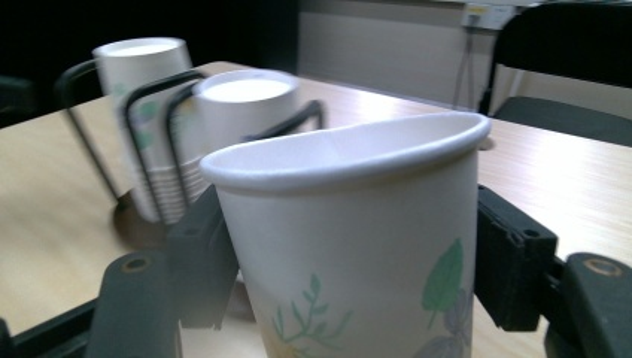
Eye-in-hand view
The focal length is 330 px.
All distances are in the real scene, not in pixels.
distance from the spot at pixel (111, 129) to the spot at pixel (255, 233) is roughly 18 inches
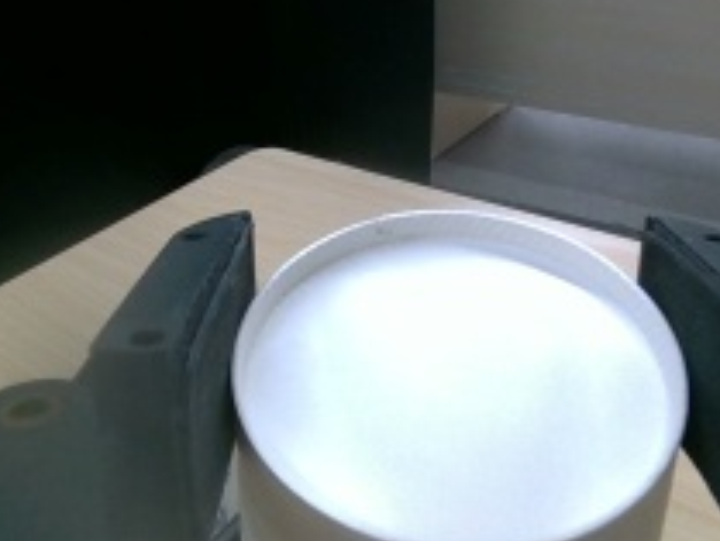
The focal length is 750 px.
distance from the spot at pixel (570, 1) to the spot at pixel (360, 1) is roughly 19 inches
